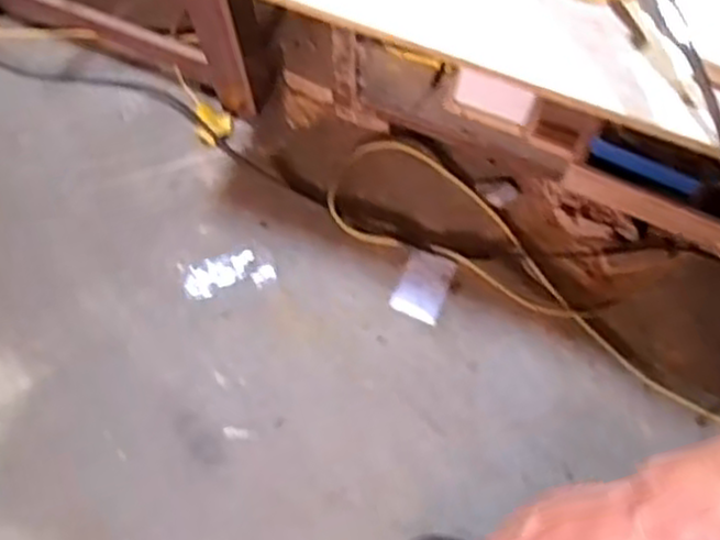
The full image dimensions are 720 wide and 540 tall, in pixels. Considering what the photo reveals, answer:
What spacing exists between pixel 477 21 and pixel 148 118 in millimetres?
945

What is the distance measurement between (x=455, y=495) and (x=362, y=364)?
250 mm

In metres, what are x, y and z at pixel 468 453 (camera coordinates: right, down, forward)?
(0.173, 0.286, 1.358)

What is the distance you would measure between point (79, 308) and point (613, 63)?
1.039 metres

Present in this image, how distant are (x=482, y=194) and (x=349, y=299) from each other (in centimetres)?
31.0

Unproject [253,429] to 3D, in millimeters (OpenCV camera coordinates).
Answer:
(-173, 251, 1362)

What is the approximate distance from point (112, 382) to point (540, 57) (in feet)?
3.152

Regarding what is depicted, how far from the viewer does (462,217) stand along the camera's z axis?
1.457 meters

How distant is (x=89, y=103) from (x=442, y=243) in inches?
28.03

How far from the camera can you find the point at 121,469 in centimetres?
134.2

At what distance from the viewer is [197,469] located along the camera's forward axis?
1.343m

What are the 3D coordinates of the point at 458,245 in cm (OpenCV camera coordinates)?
(17.3, -4.7, 144.2)

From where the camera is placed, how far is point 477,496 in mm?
1342

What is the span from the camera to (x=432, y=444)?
1.359m

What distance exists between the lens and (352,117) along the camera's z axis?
4.877ft

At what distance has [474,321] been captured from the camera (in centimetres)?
140.3

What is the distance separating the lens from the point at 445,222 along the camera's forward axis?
1467mm

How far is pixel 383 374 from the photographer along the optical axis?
4.564 feet
